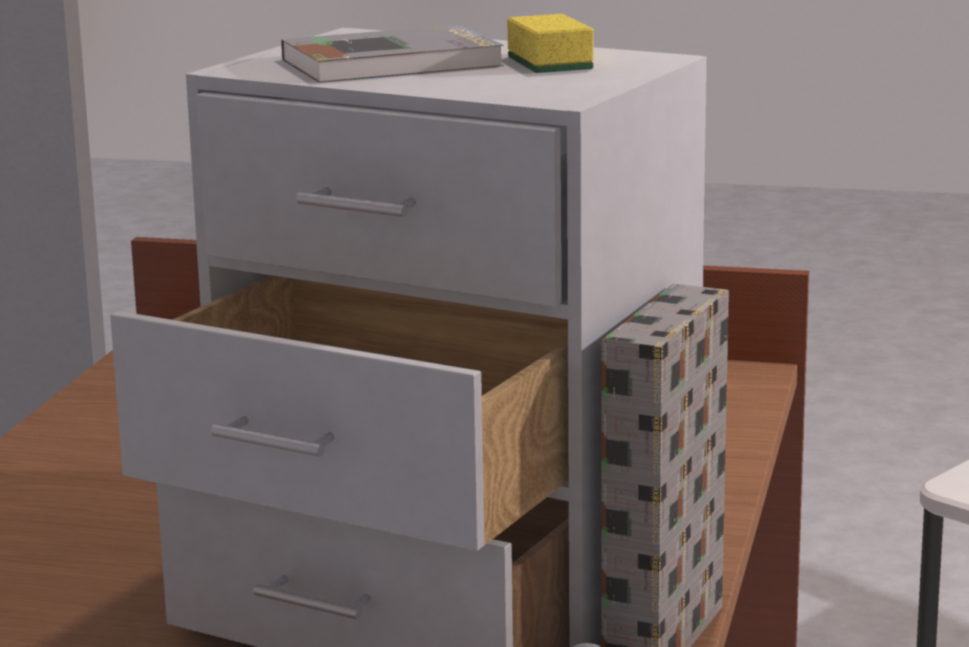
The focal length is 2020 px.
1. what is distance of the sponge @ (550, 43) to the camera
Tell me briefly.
Looks like 1.83 m.
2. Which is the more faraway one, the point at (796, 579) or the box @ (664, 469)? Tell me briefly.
The point at (796, 579), by depth.
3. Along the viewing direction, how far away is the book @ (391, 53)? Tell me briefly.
Approximately 1.83 m.
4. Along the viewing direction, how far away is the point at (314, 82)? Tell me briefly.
Approximately 1.81 m.
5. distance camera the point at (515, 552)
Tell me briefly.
Depth: 2.03 m.
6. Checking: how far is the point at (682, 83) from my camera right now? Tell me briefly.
Estimated at 1.85 m.
